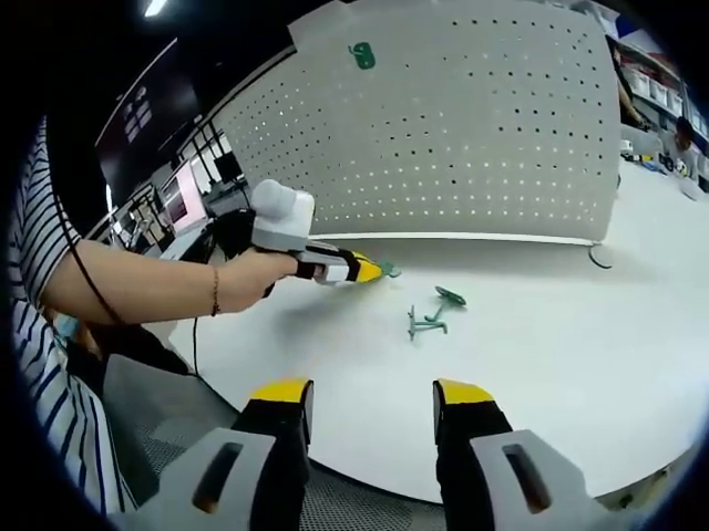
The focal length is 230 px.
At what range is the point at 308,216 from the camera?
0.249 meters

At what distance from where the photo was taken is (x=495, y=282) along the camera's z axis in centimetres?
28.0

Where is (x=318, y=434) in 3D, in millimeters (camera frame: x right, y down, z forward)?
(-52, 170, 199)

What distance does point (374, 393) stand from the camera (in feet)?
0.730

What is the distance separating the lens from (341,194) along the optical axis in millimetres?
407

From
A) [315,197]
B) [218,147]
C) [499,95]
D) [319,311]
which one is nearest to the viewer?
[499,95]

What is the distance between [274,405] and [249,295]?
0.185 m

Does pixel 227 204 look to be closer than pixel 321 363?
No

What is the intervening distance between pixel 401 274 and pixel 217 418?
35.3 cm

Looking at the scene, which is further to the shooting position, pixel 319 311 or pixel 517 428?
pixel 319 311

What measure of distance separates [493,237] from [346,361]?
11.50 inches

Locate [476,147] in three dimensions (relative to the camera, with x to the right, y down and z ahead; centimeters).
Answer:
(14.5, -16.7, 25.8)

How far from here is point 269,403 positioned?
76 mm

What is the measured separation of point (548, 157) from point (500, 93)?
0.349 feet

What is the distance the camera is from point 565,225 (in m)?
0.262

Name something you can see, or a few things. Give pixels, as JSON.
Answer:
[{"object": "small green plate", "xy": [362, 55]}]

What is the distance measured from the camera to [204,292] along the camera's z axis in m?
0.199

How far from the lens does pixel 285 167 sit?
0.410 meters
